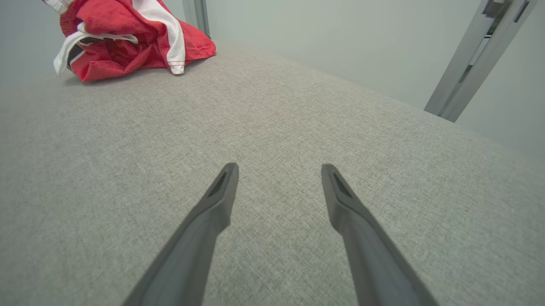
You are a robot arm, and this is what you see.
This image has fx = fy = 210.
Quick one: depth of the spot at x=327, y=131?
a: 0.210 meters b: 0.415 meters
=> a
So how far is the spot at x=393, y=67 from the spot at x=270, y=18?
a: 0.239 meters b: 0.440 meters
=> b
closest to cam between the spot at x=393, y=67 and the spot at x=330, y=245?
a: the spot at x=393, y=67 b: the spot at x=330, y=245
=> b
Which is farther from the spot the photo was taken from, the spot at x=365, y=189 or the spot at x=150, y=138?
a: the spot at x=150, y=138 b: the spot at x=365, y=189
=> a
